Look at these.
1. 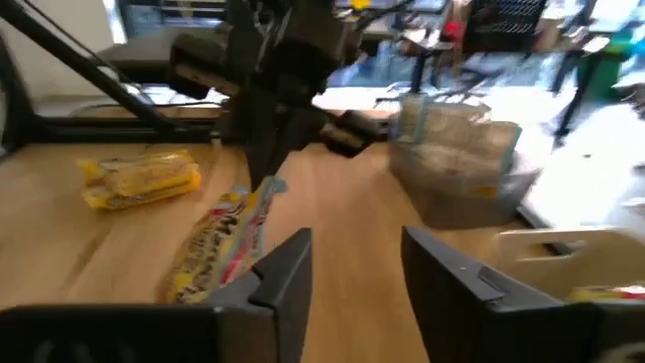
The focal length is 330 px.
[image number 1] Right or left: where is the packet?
left
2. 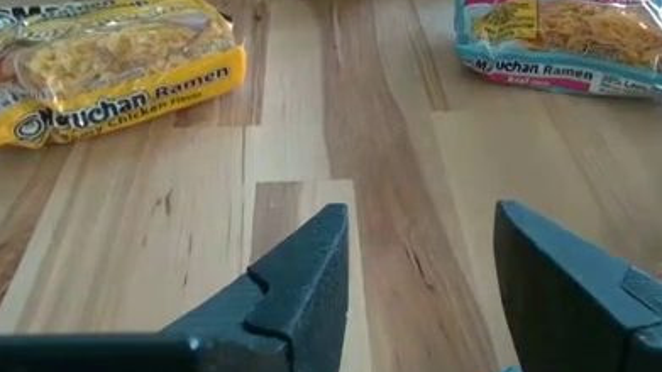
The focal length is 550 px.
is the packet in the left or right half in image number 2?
left
